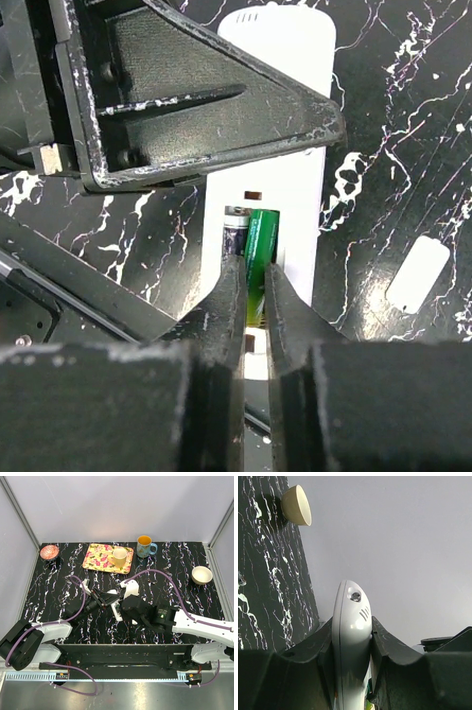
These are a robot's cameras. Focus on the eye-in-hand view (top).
I need the width of the small white cover seen at [418, 275]. (Unit: millimeters) Number only. -> 28
How long is the small white cover seen at [418, 275] physically in millimeters? Number only. -> 64
depth from camera for the green battery seen at [262, 243]
(Unit: millimeters) Number only. -> 150
Depth to the small white cover seen at [418, 275], please. (Unit: millimeters) Number only. -> 329
